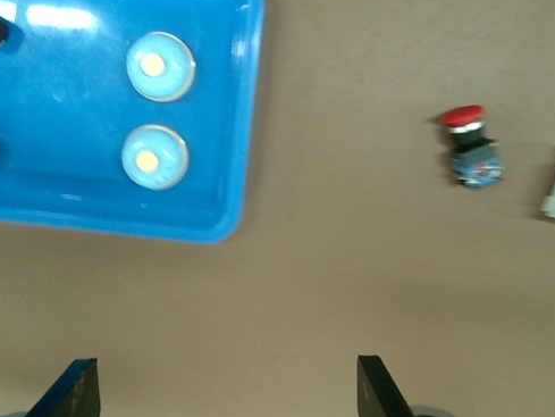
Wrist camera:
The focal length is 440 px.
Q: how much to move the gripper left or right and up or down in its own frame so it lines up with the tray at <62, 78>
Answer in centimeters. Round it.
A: left 18, up 15
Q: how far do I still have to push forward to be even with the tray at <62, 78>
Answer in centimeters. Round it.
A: 30
